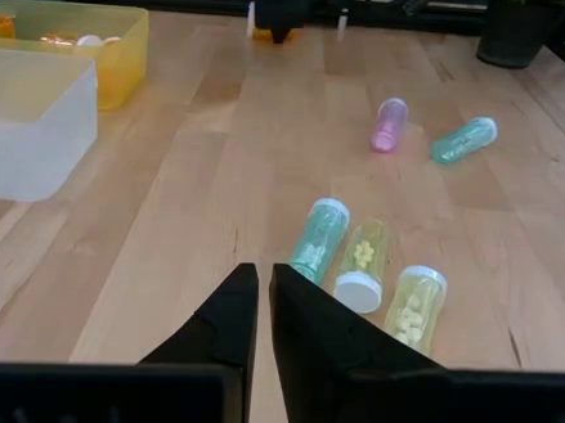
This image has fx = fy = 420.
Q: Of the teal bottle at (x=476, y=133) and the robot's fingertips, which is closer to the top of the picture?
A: The teal bottle at (x=476, y=133) is closer to the top edge than the robot's fingertips.
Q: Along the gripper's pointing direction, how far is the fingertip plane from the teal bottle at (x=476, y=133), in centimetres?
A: The teal bottle at (x=476, y=133) is 28.0 centimetres ahead.
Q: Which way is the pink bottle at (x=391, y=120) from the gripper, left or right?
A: The answer is right.
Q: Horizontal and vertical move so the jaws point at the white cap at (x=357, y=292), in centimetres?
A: 6.6 centimetres to the right and 7.1 centimetres down to line up with the white cap at (x=357, y=292).
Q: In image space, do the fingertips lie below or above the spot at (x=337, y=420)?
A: In the image, the fingertips are above the spot at (x=337, y=420).
